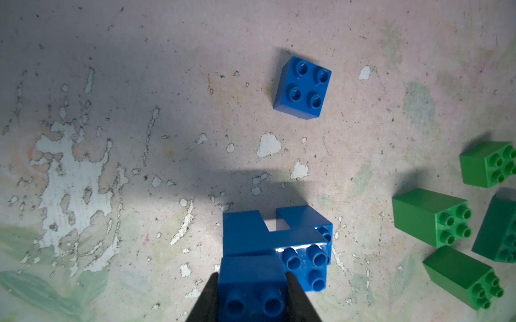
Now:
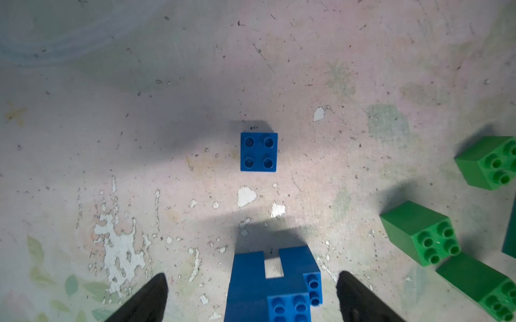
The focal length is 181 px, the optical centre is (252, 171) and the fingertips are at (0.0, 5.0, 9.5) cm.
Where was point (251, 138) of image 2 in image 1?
[305, 65]
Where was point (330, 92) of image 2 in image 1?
[380, 53]
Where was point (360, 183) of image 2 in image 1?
[384, 160]
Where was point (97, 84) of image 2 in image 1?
out of view
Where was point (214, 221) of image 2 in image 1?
[223, 169]
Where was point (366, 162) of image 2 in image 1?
[394, 139]
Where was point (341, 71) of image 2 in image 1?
[395, 35]
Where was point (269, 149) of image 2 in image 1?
[322, 85]
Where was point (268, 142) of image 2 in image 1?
[322, 76]
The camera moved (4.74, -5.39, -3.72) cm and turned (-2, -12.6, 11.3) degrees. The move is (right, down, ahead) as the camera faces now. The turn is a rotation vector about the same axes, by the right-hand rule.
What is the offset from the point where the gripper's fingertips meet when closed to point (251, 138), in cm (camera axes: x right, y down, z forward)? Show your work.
In image 1: (305, 65)
Lens distortion: small
Without the rotation = (305, 65) rotated by (2, 12.6, -11.3) degrees = (328, 34)
Disparity in y = 34 − 138 = -104 px
Pixels from centre = 34 − 171 = -137 px
Depth = (focal length × move down − pixels from centre × move ahead) / disparity = (181 × (-5.39) − (-137) × (-3.72)) / (-104) = (-975.59 − 509.64) / (-104) = -1485.23 / (-104) = 14.3 cm
Right of the camera ≈ -0.1 cm
Down from the camera ≈ -2.4 cm
From the fingertips = (right, down, depth) − fingertips = (-0.1, -2.4, 14.3) − (0.0, 5.0, 9.5) = (-0.1, -7.4, 4.8) cm
Between the fingers? no
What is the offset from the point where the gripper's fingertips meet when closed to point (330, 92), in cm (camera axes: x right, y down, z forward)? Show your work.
In image 1: (380, 53)
Lens distortion: small
Without the rotation = (380, 53) rotated by (2, 12.6, -11.3) degrees = (422, -14)
Disparity in y = -14 − 92 = -106 px
Pixels from centre = -14 − 171 = -185 px
Depth = (focal length × move down − pixels from centre × move ahead) / disparity = (181 × (-5.39) − (-185) × (-3.72)) / (-106) = (-975.59 − 688.2) / (-106) = -1663.79 / (-106) = 15.7 cm
Right of the camera ≈ 6.8 cm
Down from the camera ≈ -6.5 cm
From the fingertips = (right, down, depth) − fingertips = (6.8, -6.5, 15.7) − (0.0, 5.0, 9.5) = (6.8, -11.5, 6.2) cm
Between the fingers? no
